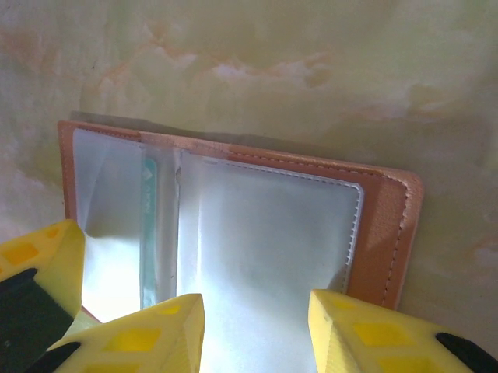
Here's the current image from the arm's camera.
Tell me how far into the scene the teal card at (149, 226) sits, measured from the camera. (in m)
0.130 m
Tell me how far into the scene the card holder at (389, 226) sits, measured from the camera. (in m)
0.084 m
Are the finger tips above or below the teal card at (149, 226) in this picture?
Below
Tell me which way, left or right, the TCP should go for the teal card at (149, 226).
Left
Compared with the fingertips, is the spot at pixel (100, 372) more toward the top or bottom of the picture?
Bottom
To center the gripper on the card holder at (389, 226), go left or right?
Right
